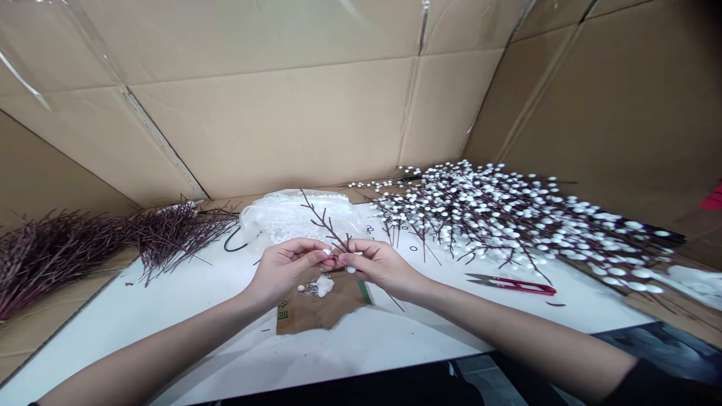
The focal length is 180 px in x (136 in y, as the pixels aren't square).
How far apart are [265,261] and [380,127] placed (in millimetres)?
583

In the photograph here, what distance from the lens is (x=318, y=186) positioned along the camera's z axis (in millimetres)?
672

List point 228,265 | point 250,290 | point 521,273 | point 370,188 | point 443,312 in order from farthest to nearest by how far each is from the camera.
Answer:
point 370,188
point 521,273
point 228,265
point 443,312
point 250,290

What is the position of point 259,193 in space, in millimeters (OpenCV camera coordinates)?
(-366, -47, 597)

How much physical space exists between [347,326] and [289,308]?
90mm

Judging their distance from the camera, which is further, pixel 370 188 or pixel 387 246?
pixel 370 188

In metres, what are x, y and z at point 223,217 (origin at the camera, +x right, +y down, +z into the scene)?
(-0.396, 0.055, 0.456)

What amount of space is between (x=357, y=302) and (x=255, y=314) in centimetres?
15.2

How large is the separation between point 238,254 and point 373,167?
54.5cm

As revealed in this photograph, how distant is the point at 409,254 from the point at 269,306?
279mm

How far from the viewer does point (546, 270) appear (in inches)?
15.04

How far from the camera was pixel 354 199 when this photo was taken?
579mm

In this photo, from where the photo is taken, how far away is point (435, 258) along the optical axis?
381mm

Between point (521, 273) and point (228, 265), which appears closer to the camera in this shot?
point (228, 265)

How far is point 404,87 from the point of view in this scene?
531 mm

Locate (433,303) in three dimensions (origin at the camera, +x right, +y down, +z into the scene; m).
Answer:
(0.078, 0.149, 0.230)

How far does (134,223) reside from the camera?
1.113 feet

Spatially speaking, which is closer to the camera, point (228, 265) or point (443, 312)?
point (443, 312)

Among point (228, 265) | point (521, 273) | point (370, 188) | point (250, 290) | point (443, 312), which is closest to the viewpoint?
point (250, 290)

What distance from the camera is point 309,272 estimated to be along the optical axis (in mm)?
314

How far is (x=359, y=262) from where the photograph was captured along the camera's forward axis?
0.714ft

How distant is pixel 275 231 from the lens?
1.347 feet

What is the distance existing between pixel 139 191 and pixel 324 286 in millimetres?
683
